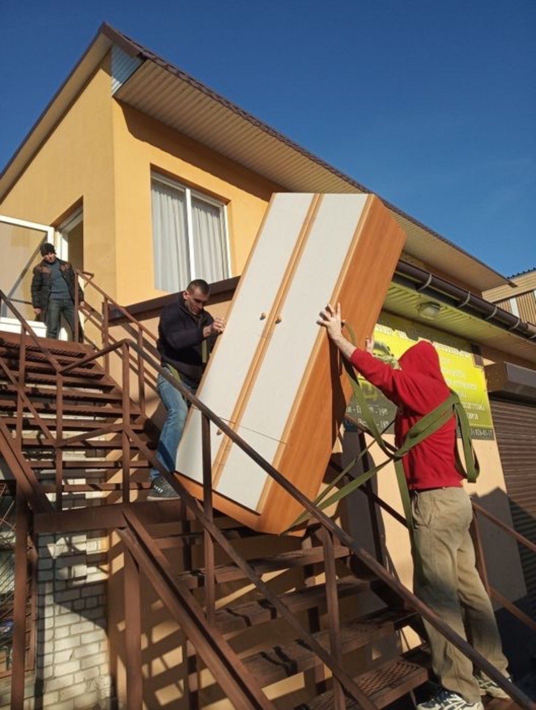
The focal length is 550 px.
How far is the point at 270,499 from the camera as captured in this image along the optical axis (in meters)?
3.13

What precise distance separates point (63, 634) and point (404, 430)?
3396 mm

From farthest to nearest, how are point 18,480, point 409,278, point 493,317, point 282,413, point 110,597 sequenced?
point 493,317 > point 409,278 > point 110,597 > point 18,480 > point 282,413

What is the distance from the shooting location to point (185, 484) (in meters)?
3.47

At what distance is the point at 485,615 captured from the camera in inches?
122

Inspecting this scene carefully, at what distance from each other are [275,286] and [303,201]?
2.19ft

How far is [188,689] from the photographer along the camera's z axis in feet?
12.3

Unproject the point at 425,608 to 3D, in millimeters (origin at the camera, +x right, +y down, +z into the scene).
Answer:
(663, 1070, 2338)

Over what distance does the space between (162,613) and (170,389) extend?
1860mm

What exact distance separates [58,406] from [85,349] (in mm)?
2218

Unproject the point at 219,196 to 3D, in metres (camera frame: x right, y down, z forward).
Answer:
(-0.74, -2.42, 8.45)

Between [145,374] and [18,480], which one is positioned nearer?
[18,480]

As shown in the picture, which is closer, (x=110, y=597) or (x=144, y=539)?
(x=144, y=539)

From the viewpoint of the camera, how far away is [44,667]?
446 centimetres

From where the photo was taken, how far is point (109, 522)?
126 inches

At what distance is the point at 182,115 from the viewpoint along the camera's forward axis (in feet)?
25.1

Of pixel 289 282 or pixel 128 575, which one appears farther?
pixel 289 282

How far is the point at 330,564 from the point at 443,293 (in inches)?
178

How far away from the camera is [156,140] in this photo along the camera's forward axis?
764 cm

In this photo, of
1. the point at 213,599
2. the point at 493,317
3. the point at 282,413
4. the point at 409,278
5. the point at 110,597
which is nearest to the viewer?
the point at 213,599

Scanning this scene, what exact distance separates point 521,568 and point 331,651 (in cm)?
580

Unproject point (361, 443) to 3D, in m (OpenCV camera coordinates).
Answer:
(0.84, 0.79, 4.96)

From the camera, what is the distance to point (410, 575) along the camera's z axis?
504cm
